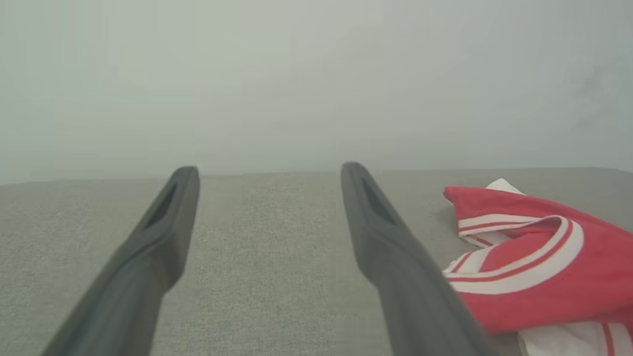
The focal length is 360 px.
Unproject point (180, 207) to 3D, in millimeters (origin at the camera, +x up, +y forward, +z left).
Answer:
(-7, 86, 33)

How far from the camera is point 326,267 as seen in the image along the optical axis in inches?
12.92

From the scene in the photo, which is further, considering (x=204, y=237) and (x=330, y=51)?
(x=330, y=51)

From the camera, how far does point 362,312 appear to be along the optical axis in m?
0.289

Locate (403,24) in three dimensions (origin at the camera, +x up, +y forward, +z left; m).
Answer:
(0.269, 0.620, -0.153)

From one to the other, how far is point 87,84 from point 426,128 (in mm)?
624

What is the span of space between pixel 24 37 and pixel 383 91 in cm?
61.0

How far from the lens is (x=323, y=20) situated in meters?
0.590

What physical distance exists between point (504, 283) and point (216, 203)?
0.955 ft

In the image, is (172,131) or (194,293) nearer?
(194,293)

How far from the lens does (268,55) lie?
0.596 meters

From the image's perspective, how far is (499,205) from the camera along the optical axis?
35.4cm

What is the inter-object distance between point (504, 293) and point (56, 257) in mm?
369

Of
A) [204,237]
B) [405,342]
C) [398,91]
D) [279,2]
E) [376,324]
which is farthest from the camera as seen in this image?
[398,91]

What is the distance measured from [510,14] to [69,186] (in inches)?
30.42

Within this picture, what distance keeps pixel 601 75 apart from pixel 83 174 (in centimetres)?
104.3

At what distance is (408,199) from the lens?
45.4cm

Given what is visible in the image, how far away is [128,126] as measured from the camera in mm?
602

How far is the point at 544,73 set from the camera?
0.721m

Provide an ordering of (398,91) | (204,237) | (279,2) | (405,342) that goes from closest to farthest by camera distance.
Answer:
(405,342)
(204,237)
(279,2)
(398,91)

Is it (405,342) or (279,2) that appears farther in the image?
(279,2)

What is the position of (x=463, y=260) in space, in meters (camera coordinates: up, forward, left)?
(-0.065, 0.300, -0.117)

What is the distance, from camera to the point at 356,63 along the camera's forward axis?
0.634 m
